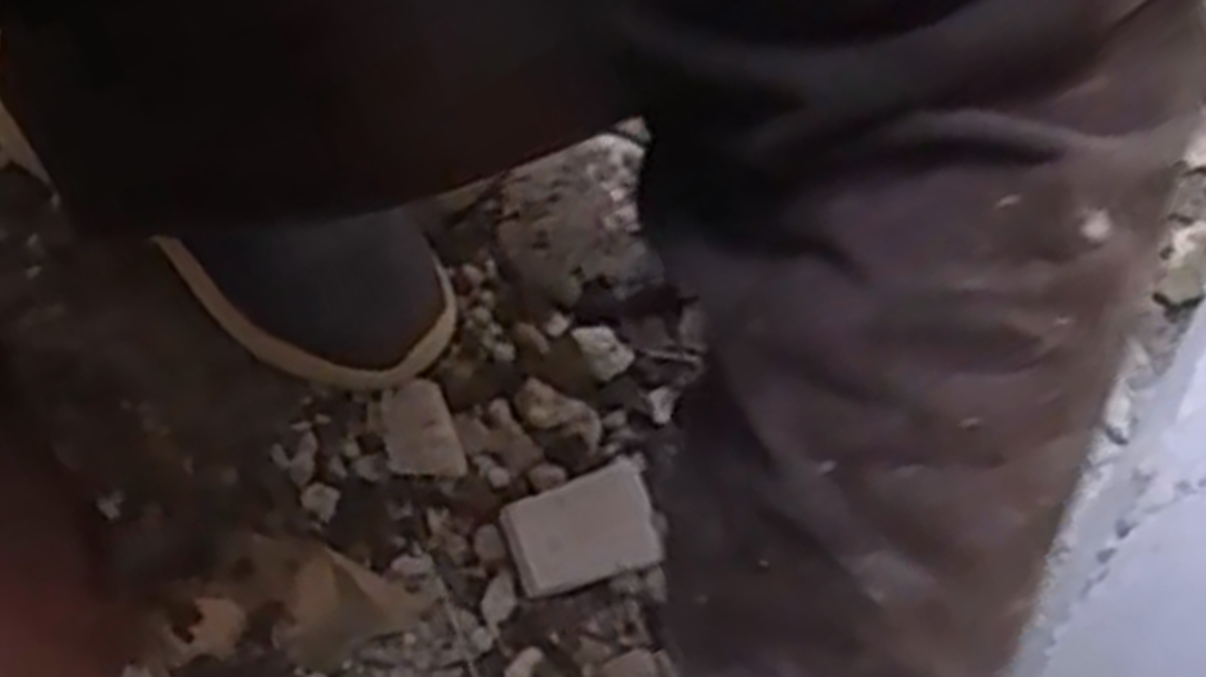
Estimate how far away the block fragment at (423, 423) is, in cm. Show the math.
Endpoints: (424, 379), (423, 478)
Physical span: about 5.2 cm
Span in the image = sqrt((424 - 423)^2 + (478 - 379)^2) = 99 px
Focal length: about 1420 px
Distance from the camera = focal length * physical span / span in the image = 1420 * 5.2 / 99 = 74.6 cm
